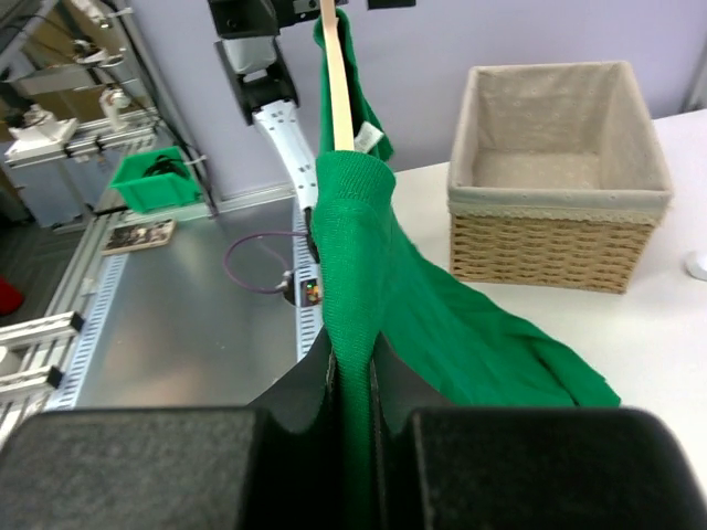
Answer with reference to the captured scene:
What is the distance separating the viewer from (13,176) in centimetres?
234.7

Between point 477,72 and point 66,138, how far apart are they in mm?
1137

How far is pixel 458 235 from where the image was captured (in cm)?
59.6

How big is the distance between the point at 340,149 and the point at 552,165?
0.781 metres

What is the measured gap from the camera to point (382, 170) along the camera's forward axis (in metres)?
0.134

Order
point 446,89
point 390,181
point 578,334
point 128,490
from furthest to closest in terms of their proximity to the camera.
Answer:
point 446,89, point 578,334, point 390,181, point 128,490

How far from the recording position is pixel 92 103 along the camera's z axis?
2014mm

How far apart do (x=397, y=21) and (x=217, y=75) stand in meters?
0.320

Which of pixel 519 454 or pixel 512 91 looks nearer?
pixel 519 454

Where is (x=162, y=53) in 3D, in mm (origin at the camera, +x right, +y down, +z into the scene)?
(-320, -355, 703)

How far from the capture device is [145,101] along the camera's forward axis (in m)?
0.743

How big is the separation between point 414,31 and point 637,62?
45.1 cm

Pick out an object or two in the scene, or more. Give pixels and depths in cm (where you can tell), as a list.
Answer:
- hanger [337,88]
- cloth [365,254]: 12.0 cm

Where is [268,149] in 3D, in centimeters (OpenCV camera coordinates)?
(-17.6, -23.8, 85.5)

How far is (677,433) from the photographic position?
46.8 centimetres

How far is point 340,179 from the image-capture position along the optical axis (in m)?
0.127

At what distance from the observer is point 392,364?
99 millimetres

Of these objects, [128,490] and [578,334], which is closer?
[128,490]
